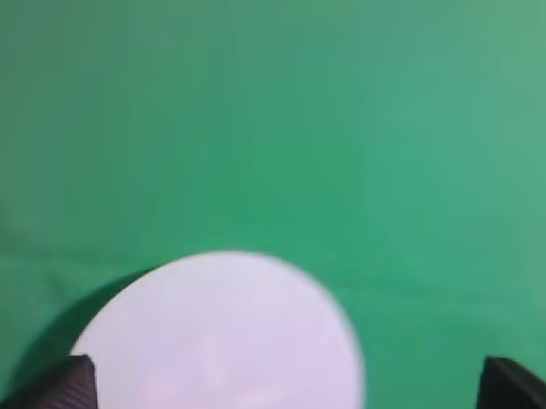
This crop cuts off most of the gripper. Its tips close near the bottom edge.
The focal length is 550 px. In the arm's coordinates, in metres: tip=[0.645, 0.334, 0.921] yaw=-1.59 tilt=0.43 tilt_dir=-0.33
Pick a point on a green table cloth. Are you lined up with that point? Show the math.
Green table cloth: at (372, 170)
Where the gripper would land: (253, 341)
Gap right in the picture ≈ 0.051 m
Gap up in the picture ≈ 0.071 m
Picture right, in the arm's axes = (cos(yaw), sin(yaw)) = (cos(-1.59), sin(-1.59)) = (-0.019, -1.000)
Picture up, in the arm's axes = (-sin(yaw), cos(yaw)) = (1.000, -0.019)
Move = gap right · picture right + gap up · picture up = 0.051 · (-0.019, -1.000) + 0.071 · (1.000, -0.019) = (0.070, -0.052) m
New position = tip + move = (0.645, 0.334) + (0.070, -0.052) = (0.715, 0.282) m
Length of the move = √(0.070² + (-0.052)²) = 0.087 m
Lined up (within 0.02 m)? 0.087 ≥ 0.02, so no
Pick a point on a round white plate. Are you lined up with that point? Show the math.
Round white plate: at (221, 396)
Where the gripper would land: (253, 341)
Gap right in the picture ≈ -0.013 m
Gap up in the picture ≈ -0.021 m
Picture right, in the arm's axes = (cos(yaw), sin(yaw)) = (cos(-1.59), sin(-1.59)) = (-0.019, -1.000)
Picture up, in the arm's axes = (-sin(yaw), cos(yaw)) = (1.000, -0.019)
Move = gap right · picture right + gap up · picture up = -0.013 · (-0.019, -1.000) + (-0.021) · (1.000, -0.019) = (-0.021, 0.013) m
New position = tip + move = (0.645, 0.334) + (-0.021, 0.013) = (0.624, 0.347) m
Length of the move = √((-0.021)² + 0.013²) = 0.025 m
Lined up (within 0.02 m)? 0.025 ≥ 0.02, so no
